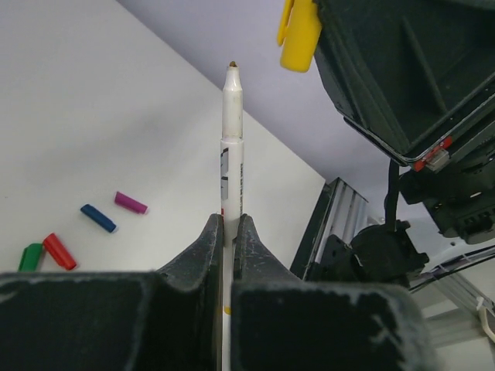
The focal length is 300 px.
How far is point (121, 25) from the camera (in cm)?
61.0
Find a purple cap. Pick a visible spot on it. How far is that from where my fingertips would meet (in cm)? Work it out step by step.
Where the fingertips would meet: pixel (249, 225), depth ≈ 14.9 cm
Purple cap: pixel (122, 200), depth ≈ 36.8 cm
Forward = object depth - fingertip depth = 36.8 - 14.9 = 21.9 cm
Right of the fingertips ≈ -15.2 cm
Down from the fingertips ≈ -0.3 cm
Straight-line distance = sqrt(forward^2 + right^2 + down^2) = sqrt(21.9^2 + (-15.2)^2 + (-0.3)^2) = 26.7 cm
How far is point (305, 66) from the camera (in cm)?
10.4
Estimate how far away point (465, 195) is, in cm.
22.0
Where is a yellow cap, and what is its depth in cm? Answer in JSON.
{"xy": [298, 35], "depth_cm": 9.9}
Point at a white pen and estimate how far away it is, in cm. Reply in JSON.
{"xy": [230, 143], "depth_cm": 12.3}
